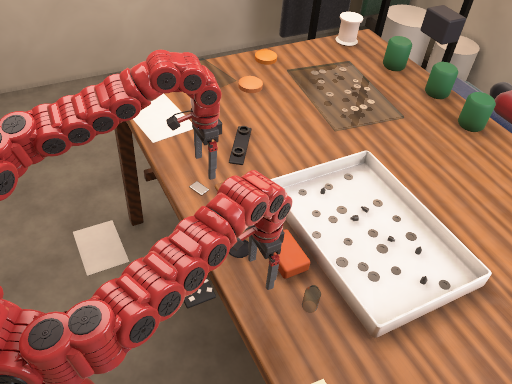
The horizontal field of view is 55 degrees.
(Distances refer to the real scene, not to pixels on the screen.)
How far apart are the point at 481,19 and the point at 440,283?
254.0cm

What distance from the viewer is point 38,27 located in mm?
2942

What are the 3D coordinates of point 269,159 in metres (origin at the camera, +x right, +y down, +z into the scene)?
(0.045, -0.108, 1.628)

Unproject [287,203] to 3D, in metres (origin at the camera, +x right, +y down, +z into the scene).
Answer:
(0.063, 0.023, 0.984)

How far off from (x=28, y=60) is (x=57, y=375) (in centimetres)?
278.8

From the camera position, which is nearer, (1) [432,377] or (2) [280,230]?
(2) [280,230]

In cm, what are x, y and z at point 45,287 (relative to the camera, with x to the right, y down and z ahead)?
(-90.5, 41.0, 210.7)

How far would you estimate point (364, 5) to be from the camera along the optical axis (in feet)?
11.494

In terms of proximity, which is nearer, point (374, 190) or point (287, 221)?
point (287, 221)

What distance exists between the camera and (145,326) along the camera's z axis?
774 millimetres

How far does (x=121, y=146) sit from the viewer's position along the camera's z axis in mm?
2038

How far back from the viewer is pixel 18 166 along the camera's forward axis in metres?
1.060

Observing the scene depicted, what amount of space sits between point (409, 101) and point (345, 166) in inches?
21.12

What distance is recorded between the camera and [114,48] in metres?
3.252

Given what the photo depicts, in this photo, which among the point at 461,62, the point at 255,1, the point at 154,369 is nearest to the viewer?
the point at 154,369

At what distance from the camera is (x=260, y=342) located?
1.151 m

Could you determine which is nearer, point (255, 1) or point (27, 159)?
point (27, 159)

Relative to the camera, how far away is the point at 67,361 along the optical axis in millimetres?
725

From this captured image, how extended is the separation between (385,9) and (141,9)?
154.7 centimetres

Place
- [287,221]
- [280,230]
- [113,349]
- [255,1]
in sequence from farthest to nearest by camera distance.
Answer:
[255,1], [287,221], [280,230], [113,349]

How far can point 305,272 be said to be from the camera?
130.6cm

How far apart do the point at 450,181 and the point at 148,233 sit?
4.590 feet

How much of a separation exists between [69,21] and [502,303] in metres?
2.819
